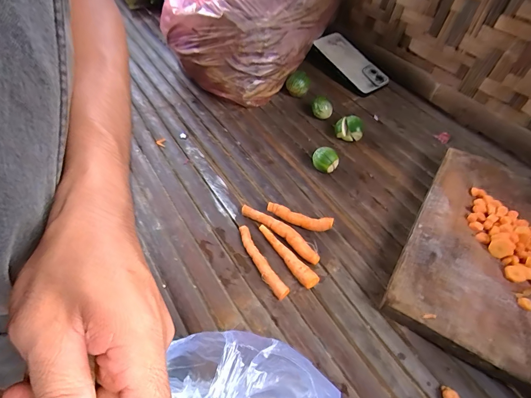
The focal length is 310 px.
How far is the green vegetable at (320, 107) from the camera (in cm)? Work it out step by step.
Edge pixels: (322, 96), (322, 119)
True size across the view ≈ 4.2 cm
Apparent size = 119 - 96 = 23 px
Depth = focal length · true size / apparent size = 310 · 4.2 / 23 = 56.6 cm
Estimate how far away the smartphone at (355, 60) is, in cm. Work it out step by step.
Edge pixels: (321, 37), (378, 88)
True size across the view ≈ 15.7 cm
Apparent size = √((378 - 321)² + (88 - 37)²) = 76 px
Depth = focal length · true size / apparent size = 310 · 15.7 / 76 = 64.0 cm
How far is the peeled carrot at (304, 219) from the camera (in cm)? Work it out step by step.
Edge pixels: (266, 209), (332, 226)
True size across the view ≈ 9.4 cm
Apparent size = √((332 - 266)² + (226 - 209)²) = 68 px
Depth = focal length · true size / apparent size = 310 · 9.4 / 68 = 42.9 cm
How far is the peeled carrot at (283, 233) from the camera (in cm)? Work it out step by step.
Edge pixels: (243, 204), (319, 259)
True size across the view ≈ 12.6 cm
Apparent size = √((319 - 243)² + (259 - 204)²) = 94 px
Depth = focal length · true size / apparent size = 310 · 12.6 / 94 = 41.6 cm
